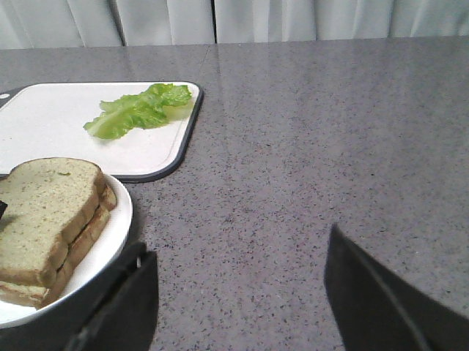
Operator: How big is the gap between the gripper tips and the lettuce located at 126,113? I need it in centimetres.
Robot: 41.9 cm
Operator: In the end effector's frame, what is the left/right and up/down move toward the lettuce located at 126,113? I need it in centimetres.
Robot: left 15.1 cm, down 3.4 cm
